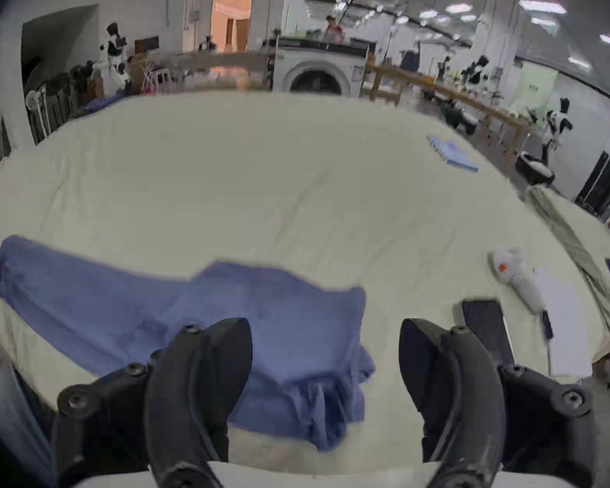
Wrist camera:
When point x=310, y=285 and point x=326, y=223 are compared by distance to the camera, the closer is point x=310, y=285.
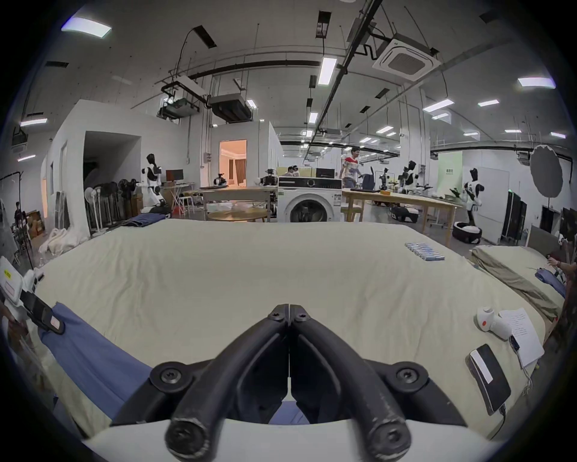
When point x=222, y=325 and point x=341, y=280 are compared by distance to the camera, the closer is point x=222, y=325.
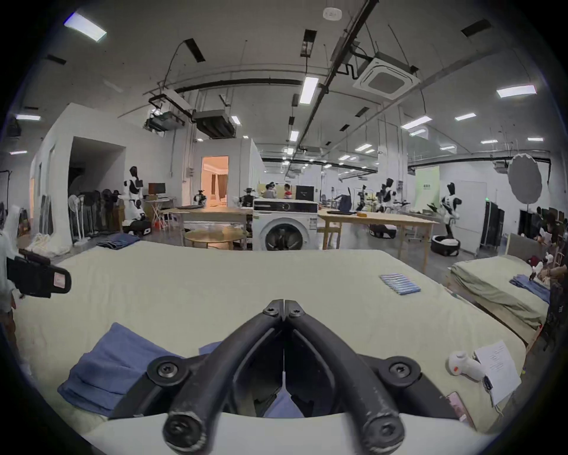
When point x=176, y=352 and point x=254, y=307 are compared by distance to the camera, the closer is point x=176, y=352.
